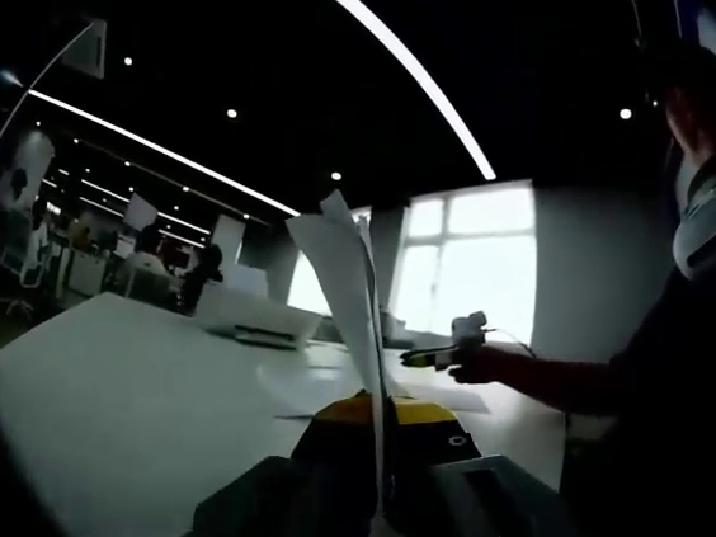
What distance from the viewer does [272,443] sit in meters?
0.197

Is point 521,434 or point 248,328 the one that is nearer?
point 521,434

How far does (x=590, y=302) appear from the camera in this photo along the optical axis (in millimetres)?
1654

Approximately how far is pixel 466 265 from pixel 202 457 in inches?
113.39

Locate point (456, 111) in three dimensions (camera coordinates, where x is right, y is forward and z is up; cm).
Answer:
(74.1, 171.9, 122.9)

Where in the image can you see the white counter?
(127, 397)

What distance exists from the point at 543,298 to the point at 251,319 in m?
2.351

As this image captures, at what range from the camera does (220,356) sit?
473 mm

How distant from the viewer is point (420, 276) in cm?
309.8

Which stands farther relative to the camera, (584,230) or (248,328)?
(584,230)

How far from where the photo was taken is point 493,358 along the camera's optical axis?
466mm

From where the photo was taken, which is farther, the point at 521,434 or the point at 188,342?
the point at 188,342

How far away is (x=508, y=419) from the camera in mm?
348

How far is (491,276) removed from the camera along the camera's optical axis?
2.466 m

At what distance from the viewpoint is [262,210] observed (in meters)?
5.540

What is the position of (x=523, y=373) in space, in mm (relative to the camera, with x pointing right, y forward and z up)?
(312, 410, -202)

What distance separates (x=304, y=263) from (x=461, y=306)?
3.126 metres

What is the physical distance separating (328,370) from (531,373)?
0.464 metres
